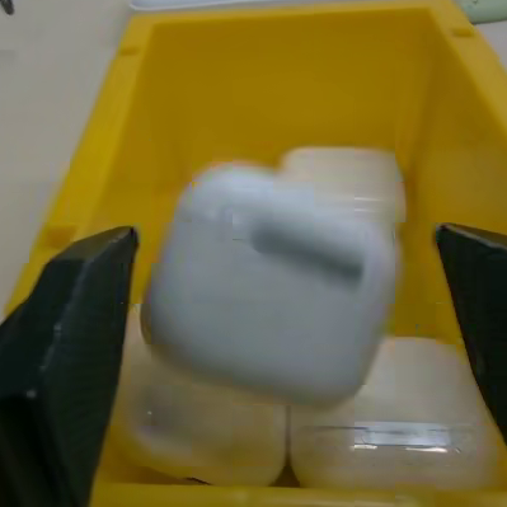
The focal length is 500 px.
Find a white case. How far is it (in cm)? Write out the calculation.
Location: (271, 278)
Edge pixels: (163, 248), (383, 327)
Apparent size = sqrt((383 - 163)^2 + (327 - 248)^2) = 234 px
Real size: about 4.4 cm
Depth = focal length * real size / apparent size = 500 * 4.4 / 234 = 9.4 cm
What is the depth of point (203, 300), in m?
0.089
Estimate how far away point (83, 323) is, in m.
0.068
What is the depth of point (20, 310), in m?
0.064
